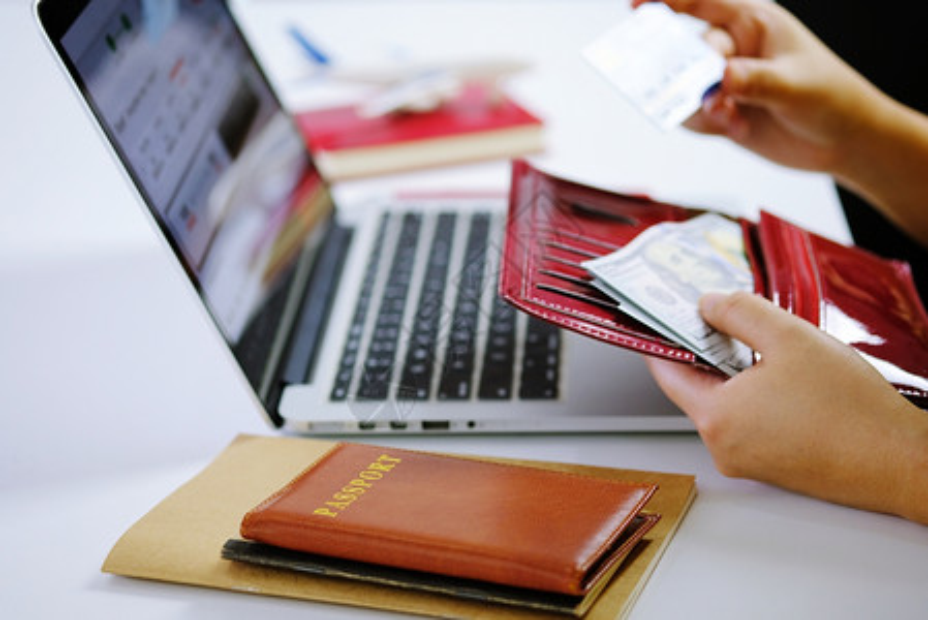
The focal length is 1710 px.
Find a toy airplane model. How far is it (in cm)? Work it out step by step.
Position in the image: (412, 79)
Edge pixels: (304, 54), (523, 69)
Span in the image = √((523 - 304)² + (69 - 54)²) = 220 px
True span ≈ 15.1 cm
Depth = focal length · true span / span in the image = 1710 · 15.1 / 220 = 117.4 cm
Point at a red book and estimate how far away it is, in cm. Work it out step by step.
Position in the image: (420, 135)
Edge pixels: (308, 143), (540, 125)
Span in the image = √((540 - 308)² + (143 - 125)²) = 233 px
True span ≈ 15.4 cm
Depth = focal length · true span / span in the image = 1710 · 15.4 / 233 = 113.0 cm
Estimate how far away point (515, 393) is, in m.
0.80
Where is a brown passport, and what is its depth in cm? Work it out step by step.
Position in the image: (457, 519)
Edge pixels: (251, 511), (643, 532)
Span in the image = √((643 - 251)² + (532 - 511)²) = 393 px
True span ≈ 15.9 cm
Depth = focal length · true span / span in the image = 1710 · 15.9 / 393 = 69.2 cm
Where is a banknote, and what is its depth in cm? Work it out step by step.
Position in the image: (681, 282)
Edge pixels: (629, 244), (751, 352)
Span in the image = √((751 - 629)² + (352 - 244)²) = 163 px
True span ≈ 7.6 cm
Depth = focal length · true span / span in the image = 1710 · 7.6 / 163 = 79.7 cm
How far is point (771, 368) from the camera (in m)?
0.73
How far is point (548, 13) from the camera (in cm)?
143.9
